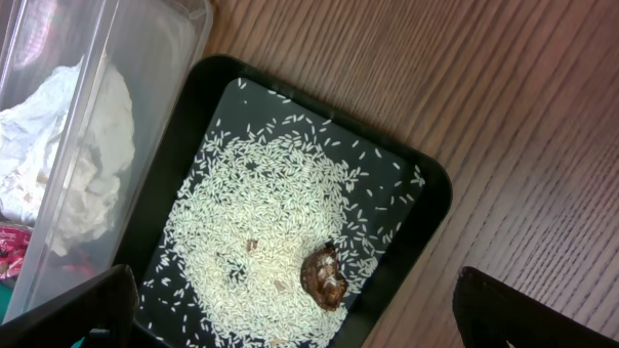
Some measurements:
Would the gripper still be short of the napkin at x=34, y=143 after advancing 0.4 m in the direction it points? no
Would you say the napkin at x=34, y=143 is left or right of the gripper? left
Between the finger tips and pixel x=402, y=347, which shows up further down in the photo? pixel x=402, y=347
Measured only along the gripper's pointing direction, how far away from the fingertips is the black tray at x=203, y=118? approx. 0.180 m
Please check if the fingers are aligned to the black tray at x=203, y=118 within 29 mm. no
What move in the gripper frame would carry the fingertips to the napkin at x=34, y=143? 0.228 m left, then 0.033 m down, then 0.195 m forward
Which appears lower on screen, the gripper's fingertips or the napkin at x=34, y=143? the gripper's fingertips
